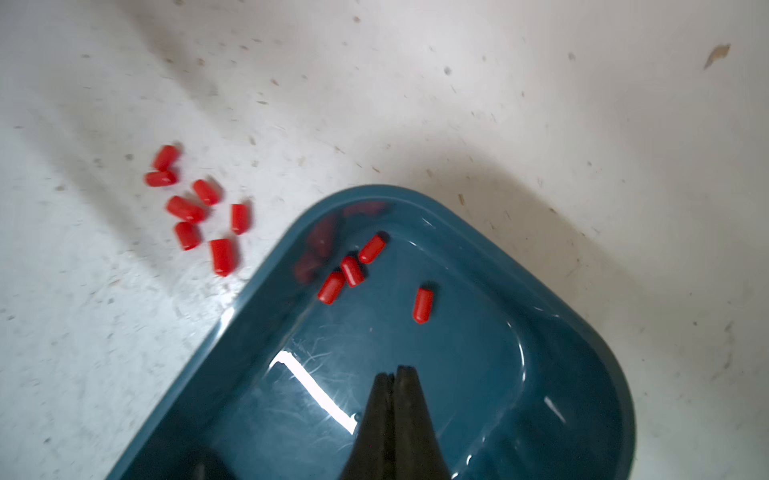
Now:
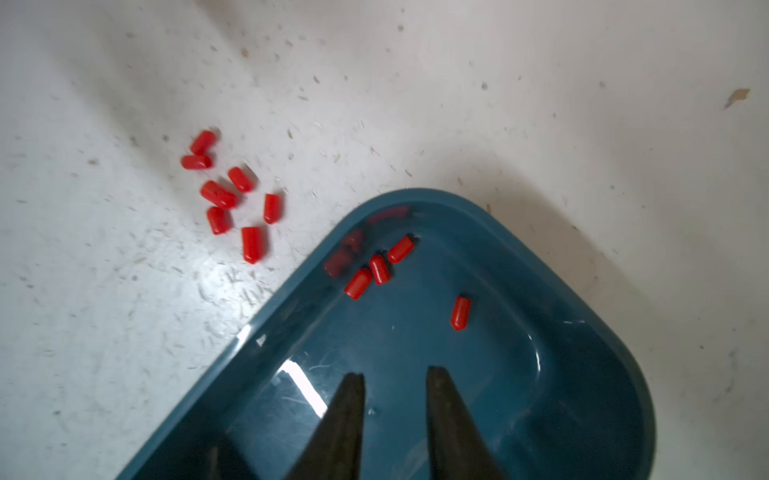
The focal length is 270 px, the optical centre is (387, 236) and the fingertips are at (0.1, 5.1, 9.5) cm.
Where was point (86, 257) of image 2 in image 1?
[62, 284]
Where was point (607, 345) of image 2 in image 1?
[582, 338]
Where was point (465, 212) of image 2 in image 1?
[417, 207]
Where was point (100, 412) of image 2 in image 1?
[89, 436]
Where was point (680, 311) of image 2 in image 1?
[671, 287]
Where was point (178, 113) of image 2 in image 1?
[139, 130]
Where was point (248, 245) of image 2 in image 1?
[218, 258]
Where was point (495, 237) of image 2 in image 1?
[452, 231]
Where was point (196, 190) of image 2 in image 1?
[162, 207]
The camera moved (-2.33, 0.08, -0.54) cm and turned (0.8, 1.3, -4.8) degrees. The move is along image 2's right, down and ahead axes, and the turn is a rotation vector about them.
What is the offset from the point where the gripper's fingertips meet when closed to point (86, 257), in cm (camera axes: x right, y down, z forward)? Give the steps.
In image 1: (62, 284)
Lens distortion: small
Without the rotation = (62, 284) rotated by (-0.8, -1.3, 4.8) degrees = (43, 261)
Parallax in x = 43 − 86 = -43 px
Pixels from centre = 43 − 387 = -344 px
Depth = (focal length × move right − pixels from centre × move ahead) / parallax = (270 × (-2.33) − (-344) × (-0.54)) / (-43) = (-629.1 − 185.76) / (-43) = -814.86 / (-43) = 19.0 cm
Right of the camera = (x − centre x) × depth / focal length = (86 − 387) × 19.0 / 270 = -21.2 cm
Down from the camera = (y − centre y) × depth / focal length = (257 − 236) × 19.0 / 270 = 1.5 cm
Offset = (right, down, depth) − fingertips = (-21.2, 1.5, 19.0) − (0.1, 5.1, 9.5) = (-21.3, -3.6, 9.5) cm
Would closing now pinch that exact spot? no
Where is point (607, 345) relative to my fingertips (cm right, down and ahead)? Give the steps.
In image 1: (582, 338)
Lens distortion: small
Without the rotation = (582, 338) rotated by (-0.8, -1.3, 4.8) degrees = (565, 356)
Parallax in x = 565 − 607 = -42 px
Pixels from centre = 565 − 387 = 178 px
Depth = (focal length × move right − pixels from centre × move ahead) / parallax = (270 × (-2.33) − 178 × (-0.54)) / (-42) = (-629.1 − (-96.12)) / (-42) = -532.98 / (-42) = 12.7 cm
Right of the camera ≈ 10.4 cm
Down from the camera ≈ 4.8 cm
Offset = (right, down, depth) − fingertips = (10.4, 4.8, 12.7) − (0.1, 5.1, 9.5) = (10.3, -0.3, 3.2) cm
Would closing now pinch that exact spot? no
